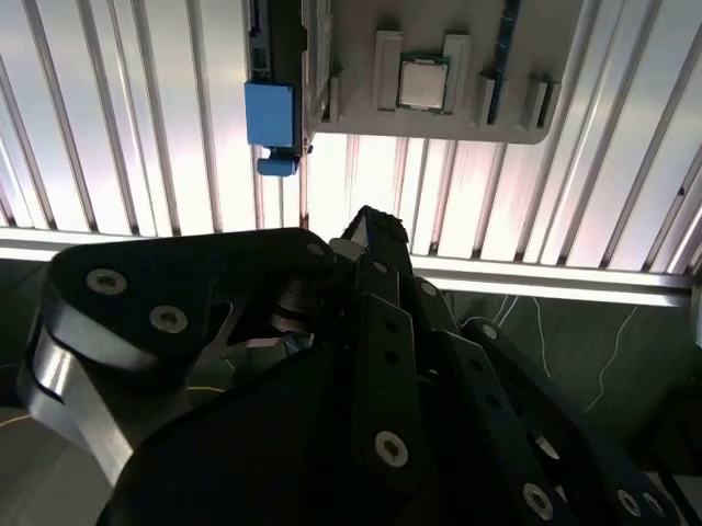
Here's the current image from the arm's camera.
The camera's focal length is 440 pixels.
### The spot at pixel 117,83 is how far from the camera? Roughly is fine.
about 34 cm

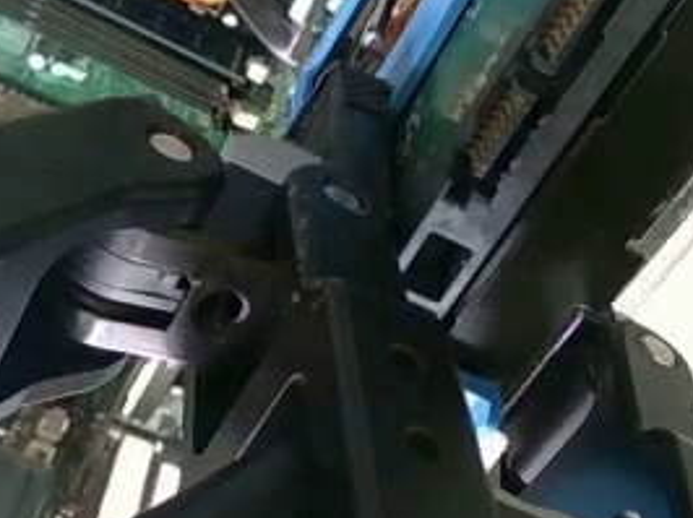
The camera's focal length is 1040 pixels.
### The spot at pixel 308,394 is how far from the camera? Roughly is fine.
about 9 cm

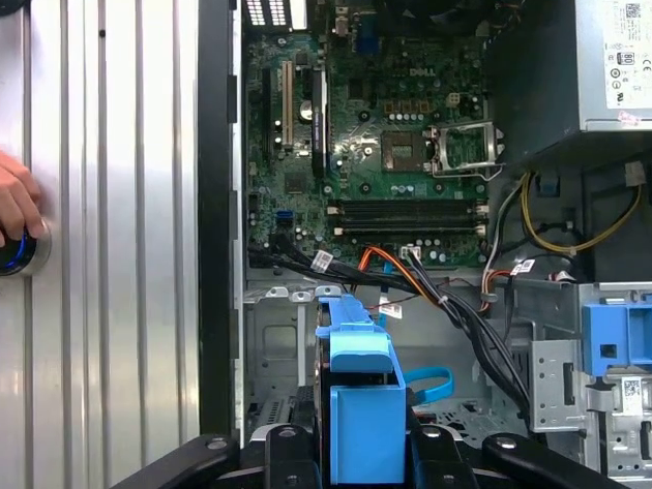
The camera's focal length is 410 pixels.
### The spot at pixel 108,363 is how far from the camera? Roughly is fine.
about 43 cm

